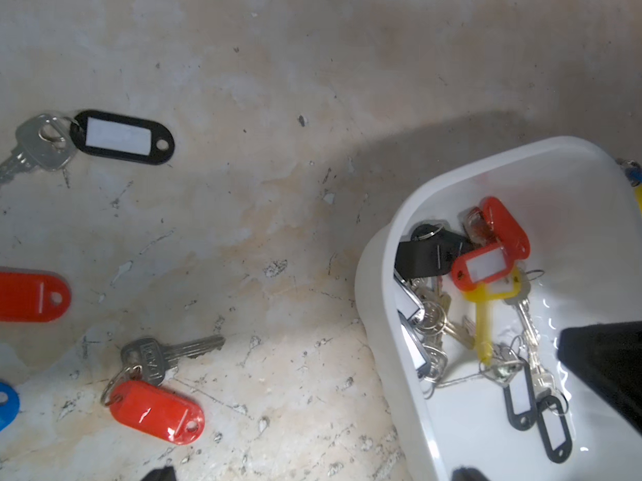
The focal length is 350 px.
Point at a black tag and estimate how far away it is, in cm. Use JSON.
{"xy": [135, 138], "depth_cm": 18.3}
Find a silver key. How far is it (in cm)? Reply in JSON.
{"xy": [35, 153], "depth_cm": 17.1}
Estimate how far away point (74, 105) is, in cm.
17.7
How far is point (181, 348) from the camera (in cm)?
18.6
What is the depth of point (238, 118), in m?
0.20
